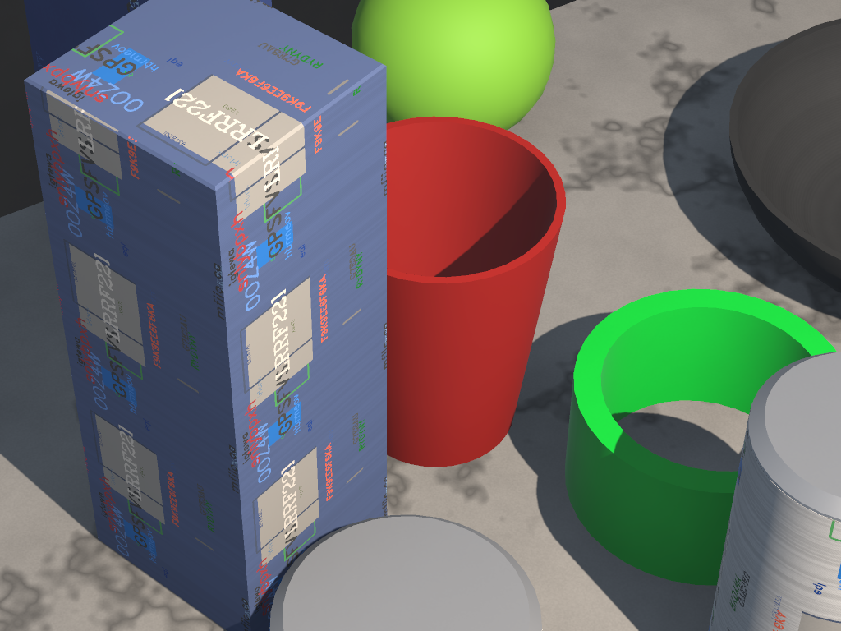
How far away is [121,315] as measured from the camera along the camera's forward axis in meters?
0.584

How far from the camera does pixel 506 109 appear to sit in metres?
0.800

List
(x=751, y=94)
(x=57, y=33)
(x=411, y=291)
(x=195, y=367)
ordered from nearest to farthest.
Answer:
(x=195, y=367), (x=411, y=291), (x=57, y=33), (x=751, y=94)

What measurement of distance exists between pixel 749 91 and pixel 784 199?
0.148 feet

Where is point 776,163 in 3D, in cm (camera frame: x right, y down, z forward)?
(14.3, -6.1, 80.4)

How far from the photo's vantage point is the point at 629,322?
0.695m

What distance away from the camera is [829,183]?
2.671 feet

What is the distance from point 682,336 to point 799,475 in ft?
0.546

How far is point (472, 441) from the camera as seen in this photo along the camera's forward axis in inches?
27.66

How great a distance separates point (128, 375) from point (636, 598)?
190mm

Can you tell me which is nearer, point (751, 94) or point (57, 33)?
point (57, 33)

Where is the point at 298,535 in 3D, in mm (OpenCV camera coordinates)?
(-39, 70, 641)

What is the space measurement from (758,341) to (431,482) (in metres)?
0.125

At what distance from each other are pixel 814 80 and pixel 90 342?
35.7 centimetres

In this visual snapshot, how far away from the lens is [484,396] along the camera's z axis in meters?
0.683

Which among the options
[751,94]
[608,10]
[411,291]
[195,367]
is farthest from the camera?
[608,10]

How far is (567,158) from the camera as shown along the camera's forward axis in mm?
831

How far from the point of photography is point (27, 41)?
1.167m

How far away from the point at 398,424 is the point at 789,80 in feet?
0.788

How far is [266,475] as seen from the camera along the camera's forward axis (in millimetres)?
605

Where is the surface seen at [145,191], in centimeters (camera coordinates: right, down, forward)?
(-7.4, -3.3, 53.6)

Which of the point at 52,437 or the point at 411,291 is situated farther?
the point at 52,437

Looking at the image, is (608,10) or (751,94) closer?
(751,94)
